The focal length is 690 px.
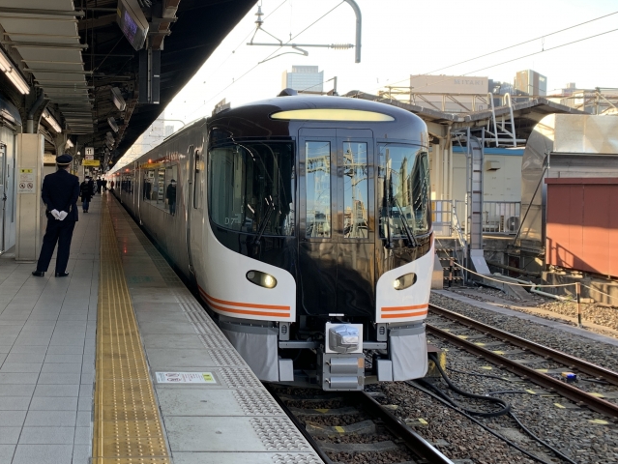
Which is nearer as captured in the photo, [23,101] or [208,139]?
[208,139]

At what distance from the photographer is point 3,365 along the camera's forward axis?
210 inches

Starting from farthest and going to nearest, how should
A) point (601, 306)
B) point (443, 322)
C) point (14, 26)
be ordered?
point (601, 306) → point (443, 322) → point (14, 26)

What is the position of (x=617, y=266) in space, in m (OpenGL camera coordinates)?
(6.75, -0.75, -15.11)

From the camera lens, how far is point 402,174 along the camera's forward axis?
6981 millimetres

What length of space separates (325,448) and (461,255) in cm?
1504

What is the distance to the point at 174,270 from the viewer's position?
11690 millimetres

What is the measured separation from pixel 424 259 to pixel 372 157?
116 centimetres

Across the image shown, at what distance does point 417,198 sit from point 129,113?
56.7 feet

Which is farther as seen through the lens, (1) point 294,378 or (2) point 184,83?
(2) point 184,83

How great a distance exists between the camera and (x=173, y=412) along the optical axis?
4.38m

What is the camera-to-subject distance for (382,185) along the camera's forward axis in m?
6.87

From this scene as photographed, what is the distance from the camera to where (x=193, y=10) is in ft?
37.9

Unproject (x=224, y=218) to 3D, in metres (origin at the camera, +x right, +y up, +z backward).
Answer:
(-0.86, 0.13, -7.00)

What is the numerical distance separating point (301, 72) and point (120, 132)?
47.4 metres

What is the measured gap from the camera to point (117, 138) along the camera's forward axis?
119 ft

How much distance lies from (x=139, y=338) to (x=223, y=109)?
8.58 ft

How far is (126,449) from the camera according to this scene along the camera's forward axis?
3.69 m

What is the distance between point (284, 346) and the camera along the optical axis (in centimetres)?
656

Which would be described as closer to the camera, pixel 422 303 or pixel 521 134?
pixel 422 303

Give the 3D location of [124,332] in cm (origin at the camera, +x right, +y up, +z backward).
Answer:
(-174, -94, -648)

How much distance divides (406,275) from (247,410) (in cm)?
284

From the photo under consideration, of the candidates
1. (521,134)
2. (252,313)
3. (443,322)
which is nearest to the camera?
(252,313)
